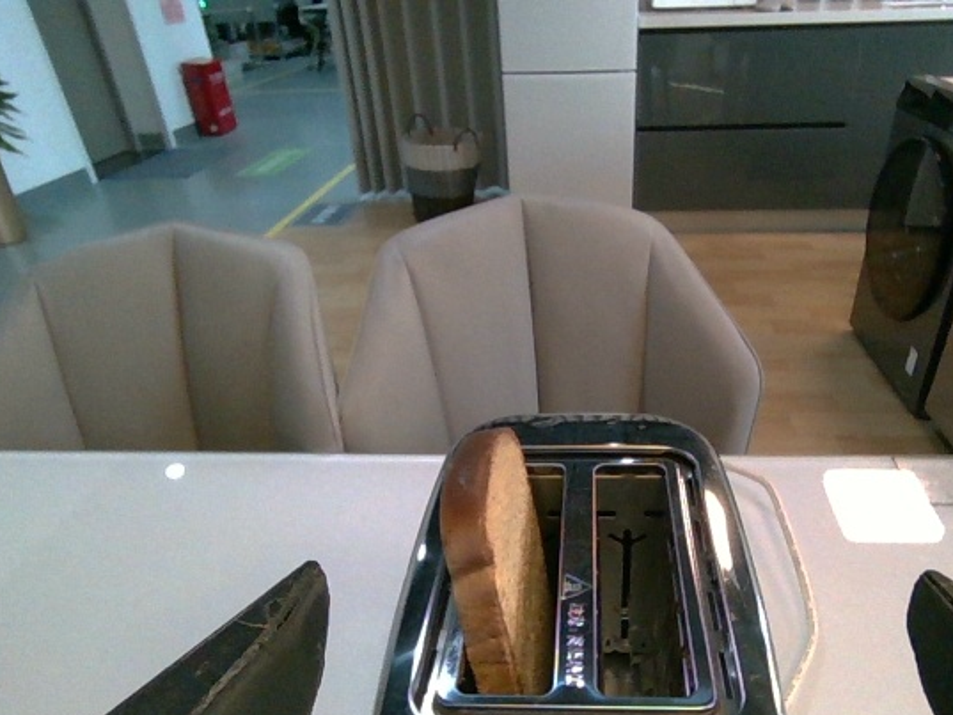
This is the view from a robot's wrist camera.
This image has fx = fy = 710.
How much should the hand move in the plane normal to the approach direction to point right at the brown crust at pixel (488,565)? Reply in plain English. To center the brown crust at pixel (488,565) on the tool axis, the gripper moves 0.035 metres to the left and 0.108 metres down.
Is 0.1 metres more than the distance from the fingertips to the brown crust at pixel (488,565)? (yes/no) no
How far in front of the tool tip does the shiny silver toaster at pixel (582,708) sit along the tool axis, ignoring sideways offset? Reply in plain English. Projected onto the approach axis, the distance from the fingertips to the shiny silver toaster at pixel (582,708) comes to 0.092 metres.
